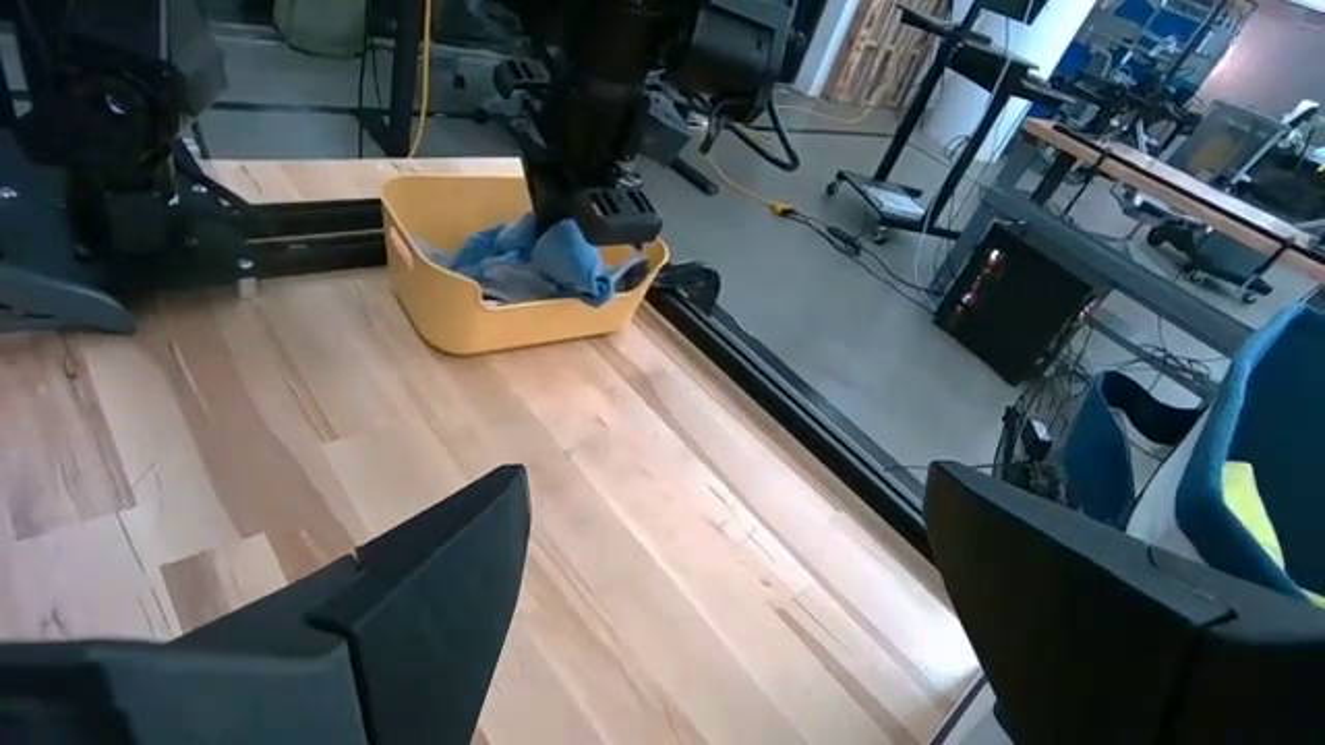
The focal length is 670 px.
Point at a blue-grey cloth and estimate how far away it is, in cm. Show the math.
Pixel: (526, 265)
Edges: (433, 255), (644, 264)
Size in the image = sqrt((644 - 433)^2 + (264 - 255)^2) = 211 px
Actual size: about 18.1 cm
Distance from the camera = focal length * actual size / size in the image = 670 * 18.1 / 211 = 57.5 cm
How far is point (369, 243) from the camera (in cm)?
54.9
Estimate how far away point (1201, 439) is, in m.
0.177
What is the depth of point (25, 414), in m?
0.353
